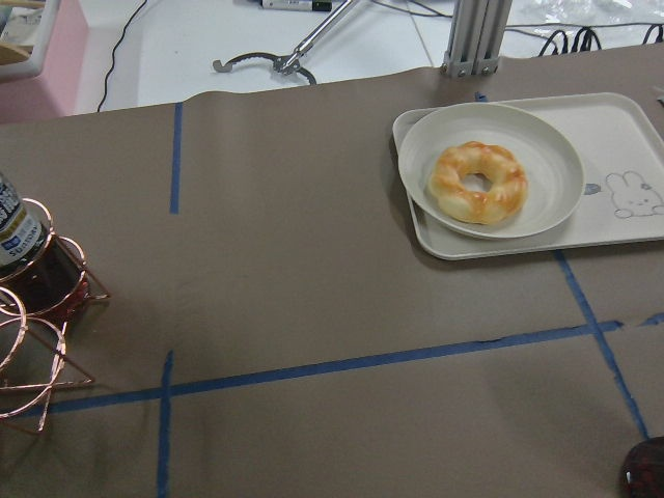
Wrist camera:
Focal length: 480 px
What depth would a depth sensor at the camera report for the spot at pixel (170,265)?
Approximately 50.8 centimetres.
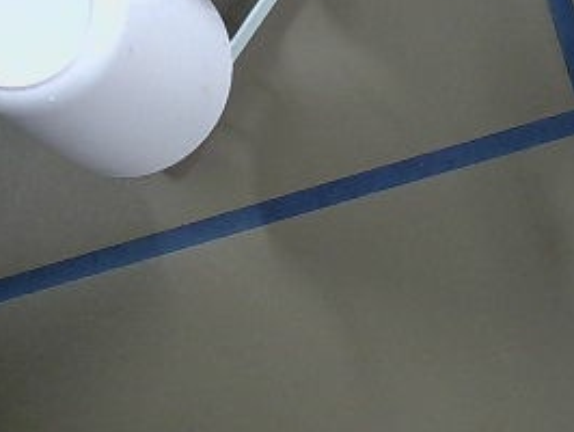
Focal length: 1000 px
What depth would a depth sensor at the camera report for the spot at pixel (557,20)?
Approximately 40.5 centimetres.
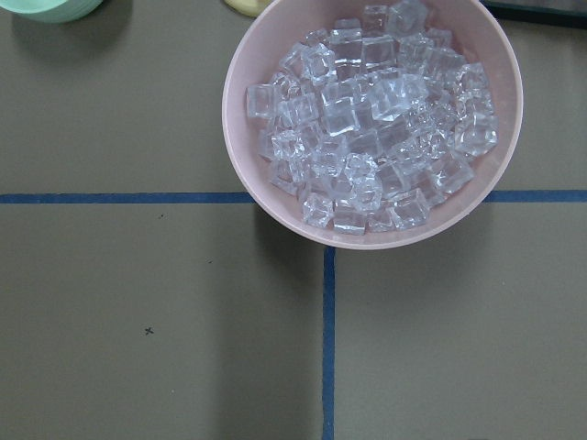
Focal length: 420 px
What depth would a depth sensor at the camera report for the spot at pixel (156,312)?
Approximately 39.6 centimetres.
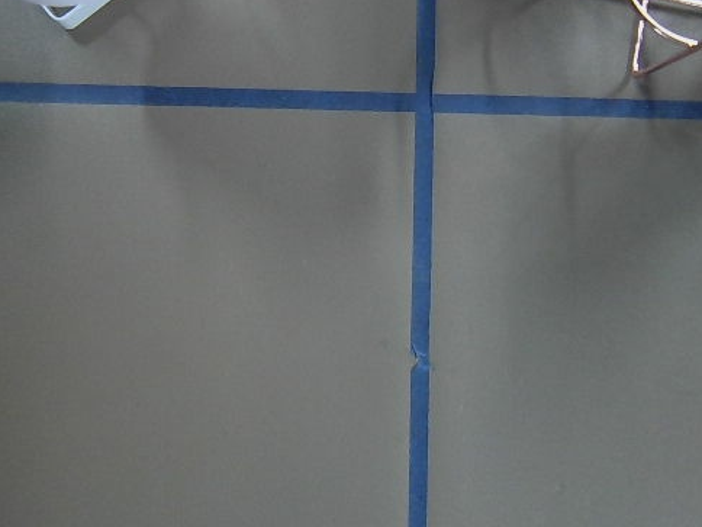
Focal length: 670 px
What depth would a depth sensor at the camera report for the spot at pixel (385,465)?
Approximately 35.8 centimetres.
